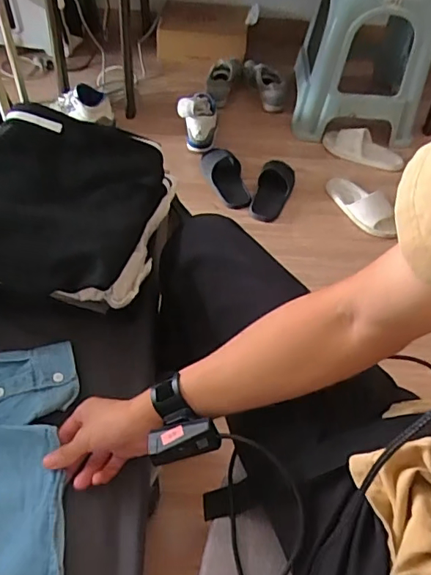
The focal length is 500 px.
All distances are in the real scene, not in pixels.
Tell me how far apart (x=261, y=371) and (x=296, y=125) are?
4.490ft

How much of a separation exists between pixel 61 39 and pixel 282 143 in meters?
0.973

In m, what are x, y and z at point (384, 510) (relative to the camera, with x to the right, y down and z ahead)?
(0.131, 0.173, 0.389)

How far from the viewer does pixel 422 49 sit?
5.006 feet

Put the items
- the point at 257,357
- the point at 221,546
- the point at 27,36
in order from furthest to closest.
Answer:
the point at 27,36, the point at 221,546, the point at 257,357

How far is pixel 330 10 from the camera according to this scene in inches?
55.65

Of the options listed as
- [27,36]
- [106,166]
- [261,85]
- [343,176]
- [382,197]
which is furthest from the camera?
[27,36]

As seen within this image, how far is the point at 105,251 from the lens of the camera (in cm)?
59.9

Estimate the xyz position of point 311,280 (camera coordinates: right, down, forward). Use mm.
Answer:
(259, -19, 1364)

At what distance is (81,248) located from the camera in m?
0.610

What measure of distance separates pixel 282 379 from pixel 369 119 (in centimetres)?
135.2

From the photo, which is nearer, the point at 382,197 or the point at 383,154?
the point at 382,197

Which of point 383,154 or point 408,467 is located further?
point 383,154

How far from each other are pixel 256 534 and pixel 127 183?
477 millimetres

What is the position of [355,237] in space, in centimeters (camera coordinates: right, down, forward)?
(38.9, -13.8, 142.1)

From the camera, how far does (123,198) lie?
2.253ft

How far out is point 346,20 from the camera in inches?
55.50

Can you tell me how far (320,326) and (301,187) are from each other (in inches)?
45.23

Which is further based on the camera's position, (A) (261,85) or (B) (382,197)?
(A) (261,85)

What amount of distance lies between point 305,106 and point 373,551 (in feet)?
4.907

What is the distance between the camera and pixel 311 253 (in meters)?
1.396

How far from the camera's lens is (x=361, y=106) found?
1.593 meters

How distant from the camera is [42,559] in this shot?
0.509 meters
